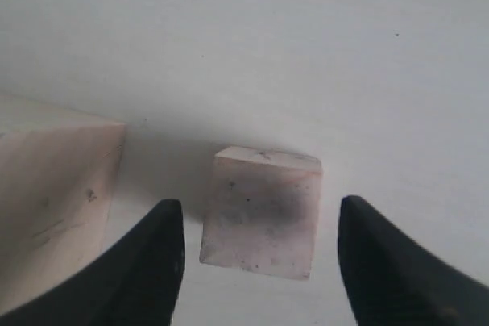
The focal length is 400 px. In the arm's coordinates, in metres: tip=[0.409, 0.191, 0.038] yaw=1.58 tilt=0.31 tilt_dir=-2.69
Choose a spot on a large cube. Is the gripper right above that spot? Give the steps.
Large cube: pixel (48, 197)
Spot straight below the gripper: (268, 207)
Offset right in the picture ~ -0.080 m
Offset up in the picture ~ 0.001 m
Picture right, in the arm's axes = (cos(yaw), sin(yaw)) = (cos(1.58), sin(1.58)) = (-0.009, 1.000)
Picture up, in the arm's axes = (-sin(yaw), cos(yaw)) = (-1.000, -0.009)
Move = offset right * picture right + offset up * picture up = -0.080 * (-0.009, 1.000) + 0.001 * (-1.000, -0.009) = (0.000, -0.080) m
New position = tip + move = (0.409, 0.191) + (0.000, -0.080) = (0.409, 0.111) m
Length of the move = sqrt(0.000**2 + (-0.080)**2) = 0.080 m
Lined up (within 0.02 m)? 0.080 >= 0.02, so no
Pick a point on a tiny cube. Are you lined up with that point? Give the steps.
Tiny cube: pixel (259, 217)
Spot straight below the gripper: (268, 207)
Offset right in the picture ~ -0.003 m
Offset up in the picture ~ -0.004 m
Picture right, in the arm's axes = (cos(yaw), sin(yaw)) = (cos(1.58), sin(1.58)) = (-0.009, 1.000)
Picture up, in the arm's axes = (-sin(yaw), cos(yaw)) = (-1.000, -0.009)
Move = offset right * picture right + offset up * picture up = -0.003 * (-0.009, 1.000) + (-0.004) * (-1.000, -0.009) = (0.004, -0.003) m
New position = tip + move = (0.409, 0.191) + (0.004, -0.003) = (0.413, 0.188) m
Length of the move = sqrt(0.004**2 + (-0.003)**2) = 0.005 m
Lined up (within 0.02 m)? 0.005 < 0.02, so yes
